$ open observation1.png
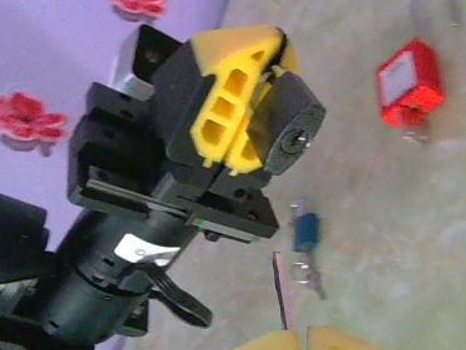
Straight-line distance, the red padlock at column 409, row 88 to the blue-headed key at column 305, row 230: 13 centimeters.
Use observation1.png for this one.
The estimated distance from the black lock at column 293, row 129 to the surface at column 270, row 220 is 8 centimeters.
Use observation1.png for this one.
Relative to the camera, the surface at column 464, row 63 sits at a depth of 28 centimeters.
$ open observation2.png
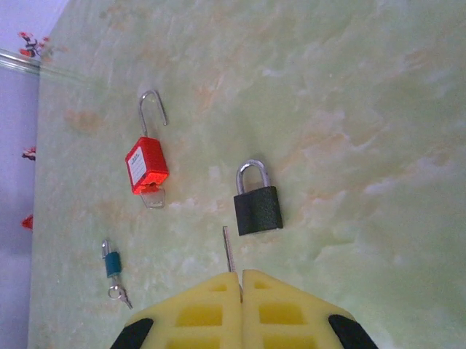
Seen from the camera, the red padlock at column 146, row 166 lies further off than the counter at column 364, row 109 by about 11 centimeters.
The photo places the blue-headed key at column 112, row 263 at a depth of 32 centimeters.
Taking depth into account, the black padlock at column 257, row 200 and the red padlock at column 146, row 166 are 13 centimeters apart.
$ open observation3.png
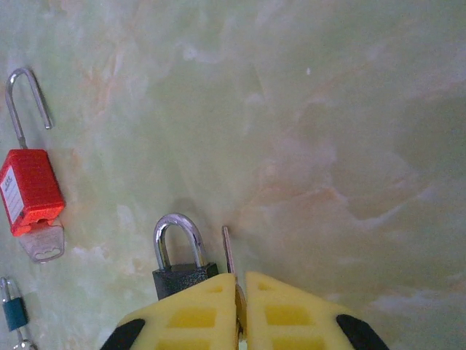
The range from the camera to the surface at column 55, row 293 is 21 centimeters.
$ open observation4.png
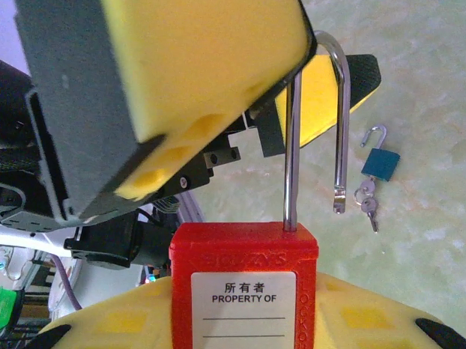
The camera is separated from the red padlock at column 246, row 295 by 7 centimeters.
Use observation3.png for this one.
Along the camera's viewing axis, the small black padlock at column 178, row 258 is 13 centimeters out.
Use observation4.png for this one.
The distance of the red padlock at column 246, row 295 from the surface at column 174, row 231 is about 39 centimeters.
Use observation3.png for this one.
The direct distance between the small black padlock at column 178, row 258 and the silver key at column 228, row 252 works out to 3 centimeters.
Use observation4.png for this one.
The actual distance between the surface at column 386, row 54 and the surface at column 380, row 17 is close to 5 centimeters.
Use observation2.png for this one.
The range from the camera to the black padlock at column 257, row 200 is 19 centimeters.
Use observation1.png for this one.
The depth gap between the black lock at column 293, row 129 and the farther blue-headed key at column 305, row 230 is 19 centimeters.
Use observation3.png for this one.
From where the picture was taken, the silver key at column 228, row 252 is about 11 centimeters away.
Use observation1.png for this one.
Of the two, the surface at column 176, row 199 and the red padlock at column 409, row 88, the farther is the red padlock at column 409, row 88.
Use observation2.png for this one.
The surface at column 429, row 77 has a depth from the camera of 13 centimeters.
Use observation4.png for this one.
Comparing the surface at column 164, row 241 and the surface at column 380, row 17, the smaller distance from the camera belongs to the surface at column 380, row 17.
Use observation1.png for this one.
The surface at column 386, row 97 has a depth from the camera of 30 centimeters.
